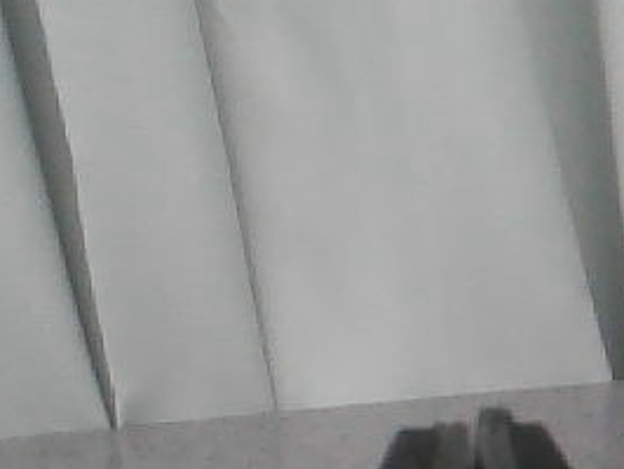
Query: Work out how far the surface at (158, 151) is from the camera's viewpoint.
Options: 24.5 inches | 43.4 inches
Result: 24.5 inches
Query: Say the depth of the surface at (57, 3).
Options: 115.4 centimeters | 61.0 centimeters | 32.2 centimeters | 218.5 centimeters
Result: 61.0 centimeters
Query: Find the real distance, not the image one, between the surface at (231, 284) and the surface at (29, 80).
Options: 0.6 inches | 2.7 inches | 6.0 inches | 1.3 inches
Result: 6.0 inches
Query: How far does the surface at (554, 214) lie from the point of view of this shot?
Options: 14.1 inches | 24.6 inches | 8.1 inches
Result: 24.6 inches
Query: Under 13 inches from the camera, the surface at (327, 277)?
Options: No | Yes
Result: No
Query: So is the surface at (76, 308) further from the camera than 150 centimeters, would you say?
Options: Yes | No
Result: No
